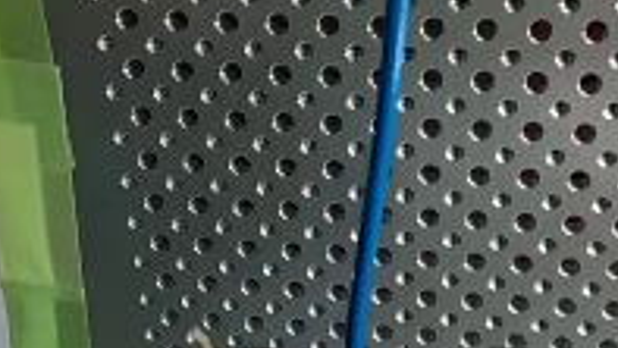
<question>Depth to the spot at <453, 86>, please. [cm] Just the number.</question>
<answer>37.0</answer>
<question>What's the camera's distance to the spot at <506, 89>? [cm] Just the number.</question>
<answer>36.6</answer>
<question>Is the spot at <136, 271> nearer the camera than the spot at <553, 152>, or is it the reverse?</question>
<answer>spot at <553, 152></answer>
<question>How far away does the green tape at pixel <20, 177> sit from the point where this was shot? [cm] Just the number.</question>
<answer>42.6</answer>
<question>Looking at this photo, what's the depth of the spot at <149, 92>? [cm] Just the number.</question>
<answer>39.6</answer>
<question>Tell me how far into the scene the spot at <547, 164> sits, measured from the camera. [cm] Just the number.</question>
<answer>37.5</answer>
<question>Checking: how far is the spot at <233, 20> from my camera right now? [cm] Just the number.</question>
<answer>37.8</answer>
